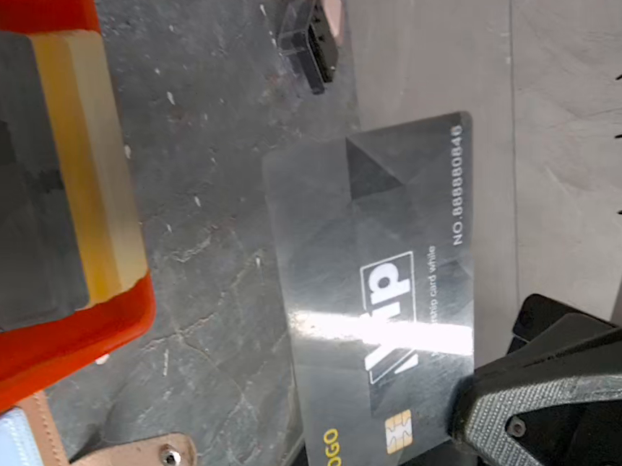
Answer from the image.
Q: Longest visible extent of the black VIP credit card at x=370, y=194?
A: Somewhere around 8.4 cm.
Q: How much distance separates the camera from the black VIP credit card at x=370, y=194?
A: Somewhere near 10.7 cm.
